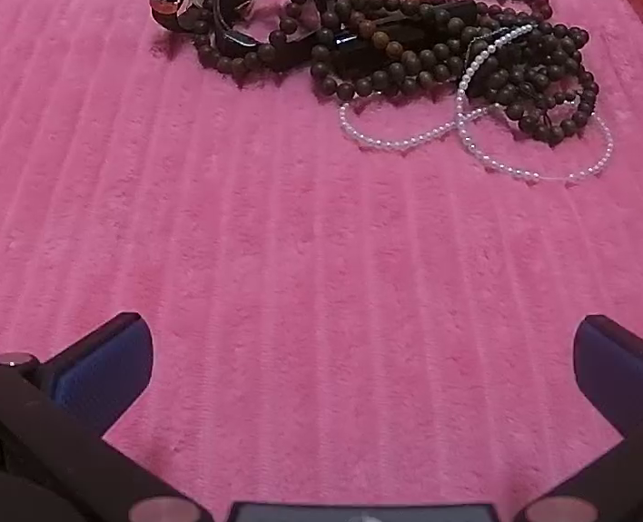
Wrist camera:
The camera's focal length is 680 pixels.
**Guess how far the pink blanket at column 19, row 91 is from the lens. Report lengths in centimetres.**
Around 28.3 cm.

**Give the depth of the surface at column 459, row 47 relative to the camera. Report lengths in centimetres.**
The surface at column 459, row 47 sits about 29.1 cm away.

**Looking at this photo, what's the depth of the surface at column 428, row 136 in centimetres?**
Close to 27.8 cm.

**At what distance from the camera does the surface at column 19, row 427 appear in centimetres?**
Estimated at 8.0 cm.

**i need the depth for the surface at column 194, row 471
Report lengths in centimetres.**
That's 19.5 cm.

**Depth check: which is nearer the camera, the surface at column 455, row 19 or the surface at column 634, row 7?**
The surface at column 455, row 19, by the look of it.

